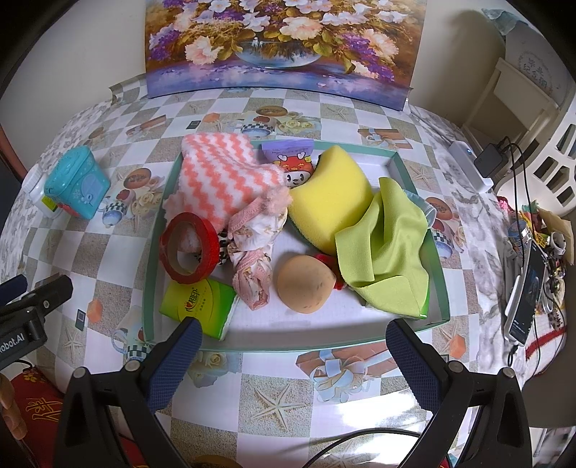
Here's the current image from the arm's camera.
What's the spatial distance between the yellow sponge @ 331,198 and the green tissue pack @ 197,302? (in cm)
The distance is about 14.5 cm.
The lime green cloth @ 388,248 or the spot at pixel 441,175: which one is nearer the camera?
The lime green cloth @ 388,248 is closest.
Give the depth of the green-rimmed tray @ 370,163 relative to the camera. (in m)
0.283 m.
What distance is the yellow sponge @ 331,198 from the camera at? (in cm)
18.7 cm or so.
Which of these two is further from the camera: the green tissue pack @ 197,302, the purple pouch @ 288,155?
Probably the purple pouch.
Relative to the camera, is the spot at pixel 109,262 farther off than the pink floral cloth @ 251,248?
Yes.
